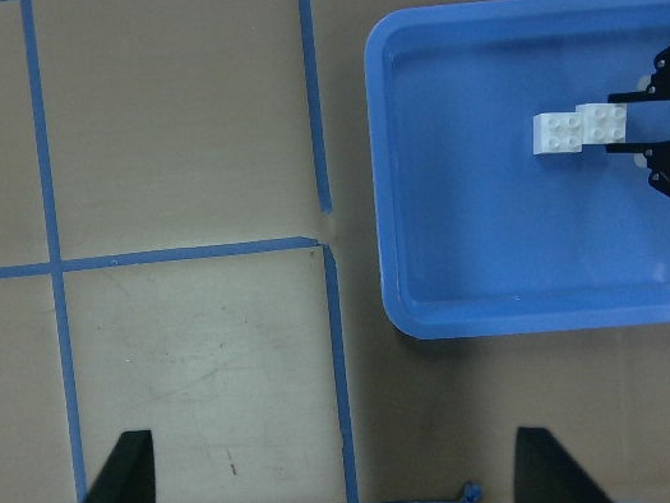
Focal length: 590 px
- what move, relative to the hand itself, reaches the tray near <506, 240>
Report lengths in metres. Use a full sentence.
- Seen from the gripper's frame, the fingertips reach the tray near <506, 240> by moving 0.166m right, 0.004m up and 0.345m forward.
- What's the horizontal offset of the white block near <557, 130> from the tool tip in this view? Report lengths in metres. Use a full sentence.
- Measured sideways from the fingers, the position of the white block near <557, 130> is 0.198m right.
- How far ahead, along the approach direction, is the white block near <557, 130> from the gripper fingers? Report lengths in metres. Use a full sentence.
- The forward distance from the fingertips along the tool axis to the white block near <557, 130> is 0.330m.
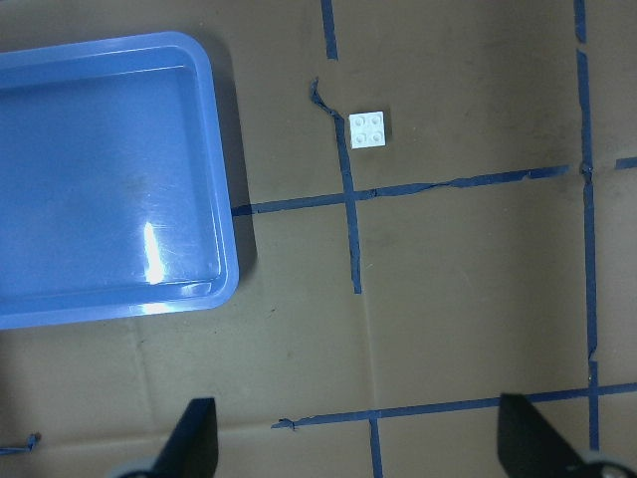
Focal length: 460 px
- what move, relative to the hand itself, reaches the white block near <365, 126>
Report lengths in metres. Use a full sentence.
- Seen from the gripper's frame, the fingertips reach the white block near <365, 126> by moving 0.030m right, 0.132m up and 0.293m forward.
- What's the horizontal offset of the tray near <115, 218> from the tool tip in this view? Report lengths in metres. Use a full sentence.
- Measured sideways from the fingers, the position of the tray near <115, 218> is 0.224m left.
- How far ahead, along the approach direction, is the tray near <115, 218> from the gripper fingers? Report lengths in metres. Use a full sentence.
- The forward distance from the fingertips along the tool axis to the tray near <115, 218> is 0.323m.
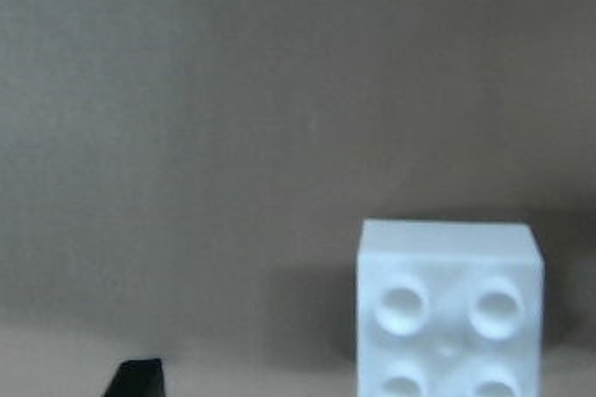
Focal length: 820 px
- what move, relative to the hand itself, reaches the block near <449, 290>
Report lengths in metres. Use a full sentence.
- Seen from the gripper's frame, the fingertips reach the block near <449, 290> by moving 0.004m right, 0.023m up and 0.016m back.
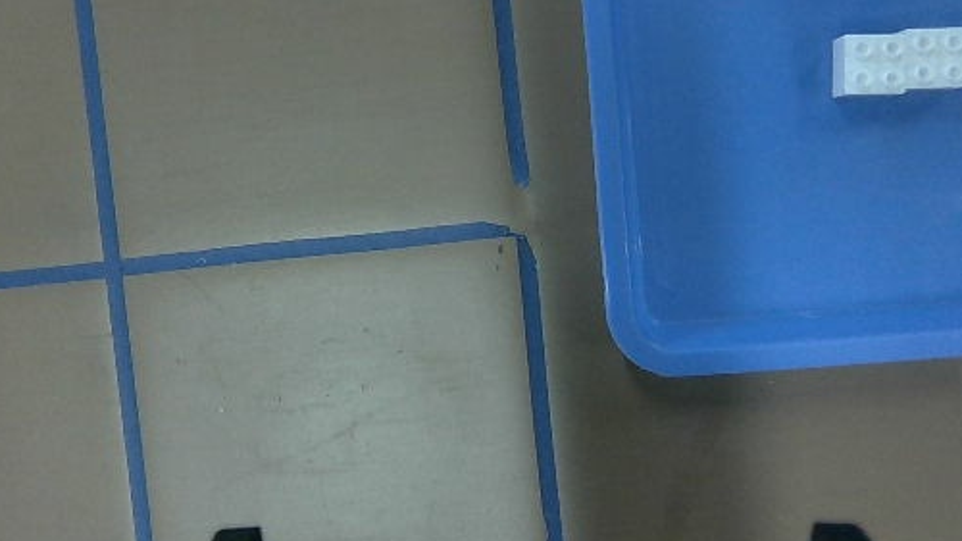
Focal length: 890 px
- what move, relative to the hand itself, reaches the white block near <914, 58>
Report lengths in metres. Use a full sentence.
- Seen from the gripper's frame, the fingertips reach the white block near <914, 58> by moving 0.220m right, 0.104m up and 0.330m forward.
